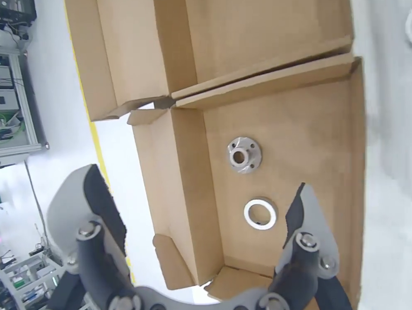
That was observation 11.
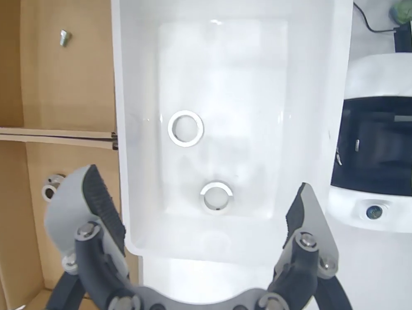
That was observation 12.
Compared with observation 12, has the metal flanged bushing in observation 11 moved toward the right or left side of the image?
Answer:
Right.
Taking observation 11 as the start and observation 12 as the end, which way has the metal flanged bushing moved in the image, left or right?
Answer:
Left.
